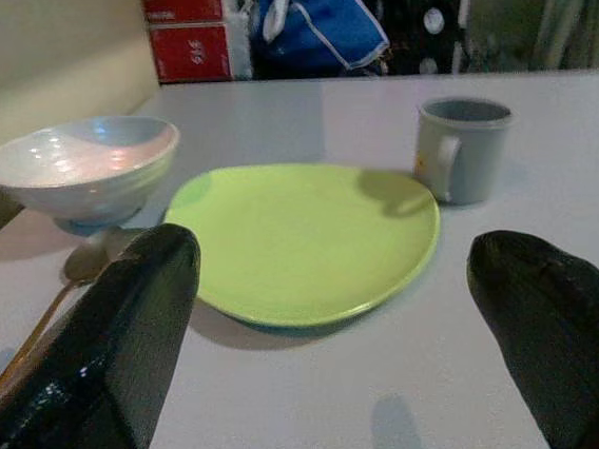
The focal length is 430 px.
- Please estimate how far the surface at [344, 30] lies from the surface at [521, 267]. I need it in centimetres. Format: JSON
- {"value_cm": 88.3}
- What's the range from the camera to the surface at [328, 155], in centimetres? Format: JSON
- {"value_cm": 49.3}
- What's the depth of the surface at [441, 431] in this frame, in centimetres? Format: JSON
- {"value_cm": 21.3}
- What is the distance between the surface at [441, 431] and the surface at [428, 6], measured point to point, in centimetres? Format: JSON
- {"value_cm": 104.8}
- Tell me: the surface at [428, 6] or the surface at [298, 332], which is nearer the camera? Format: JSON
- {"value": "surface at [298, 332]"}
